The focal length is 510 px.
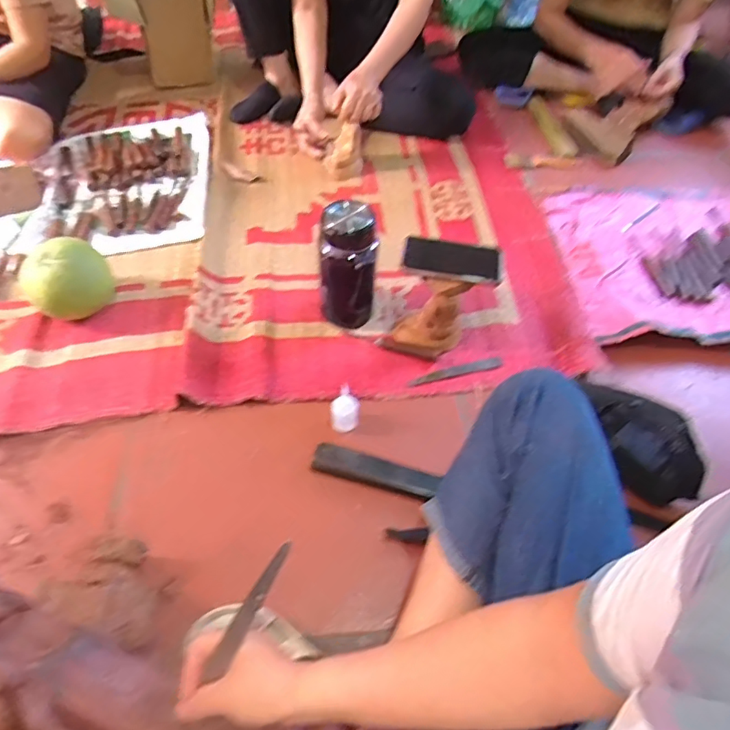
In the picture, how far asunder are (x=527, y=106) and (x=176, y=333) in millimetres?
1059

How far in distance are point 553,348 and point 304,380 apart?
0.426 m

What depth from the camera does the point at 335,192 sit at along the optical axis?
1.141 m

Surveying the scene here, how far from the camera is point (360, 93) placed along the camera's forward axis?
3.335ft

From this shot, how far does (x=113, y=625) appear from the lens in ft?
1.798

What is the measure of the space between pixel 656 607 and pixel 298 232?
93.9cm

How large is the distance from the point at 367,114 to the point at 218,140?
38.2 cm

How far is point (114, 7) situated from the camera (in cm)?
154.9

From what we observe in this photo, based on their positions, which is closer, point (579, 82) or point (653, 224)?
point (653, 224)

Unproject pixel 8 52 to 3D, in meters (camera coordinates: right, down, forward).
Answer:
(-0.799, -0.701, 1.132)

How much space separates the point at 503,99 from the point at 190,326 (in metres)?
1.023

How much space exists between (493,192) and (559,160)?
0.203 metres

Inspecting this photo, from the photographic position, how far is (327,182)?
115.4cm

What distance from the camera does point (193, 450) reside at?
30.77 inches

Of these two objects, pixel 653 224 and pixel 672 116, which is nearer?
pixel 653 224

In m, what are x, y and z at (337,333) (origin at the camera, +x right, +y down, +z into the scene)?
(-0.048, -0.057, 0.908)

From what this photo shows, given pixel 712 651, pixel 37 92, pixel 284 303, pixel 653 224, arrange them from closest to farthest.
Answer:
pixel 712 651
pixel 284 303
pixel 653 224
pixel 37 92

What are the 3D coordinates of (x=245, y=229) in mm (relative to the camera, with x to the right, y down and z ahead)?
(-243, -275, 1036)

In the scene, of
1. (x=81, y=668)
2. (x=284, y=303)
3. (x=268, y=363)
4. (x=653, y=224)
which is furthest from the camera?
(x=653, y=224)

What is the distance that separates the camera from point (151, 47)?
1.303 metres

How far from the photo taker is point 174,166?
1.134m

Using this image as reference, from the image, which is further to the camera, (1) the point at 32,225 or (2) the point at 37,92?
(2) the point at 37,92

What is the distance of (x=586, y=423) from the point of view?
538 mm
